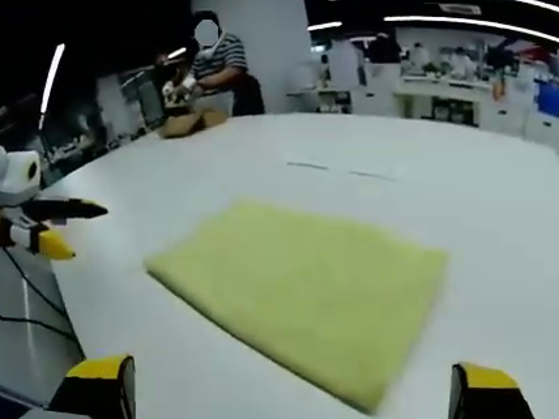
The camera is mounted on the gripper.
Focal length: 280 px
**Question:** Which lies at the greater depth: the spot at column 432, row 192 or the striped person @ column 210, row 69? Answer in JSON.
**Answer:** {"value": "striped person @ column 210, row 69"}

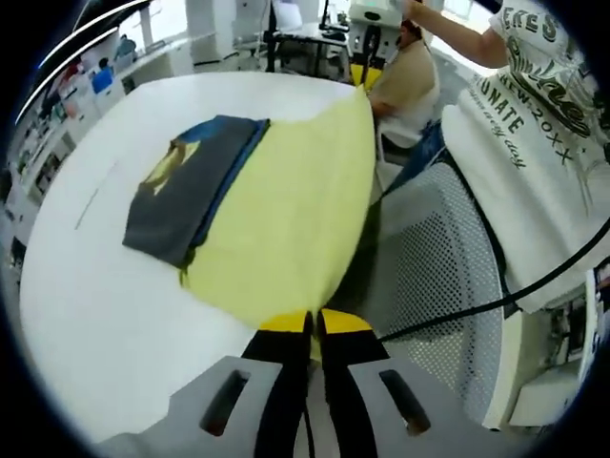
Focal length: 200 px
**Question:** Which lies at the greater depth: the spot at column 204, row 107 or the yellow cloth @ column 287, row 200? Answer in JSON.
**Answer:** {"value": "spot at column 204, row 107"}

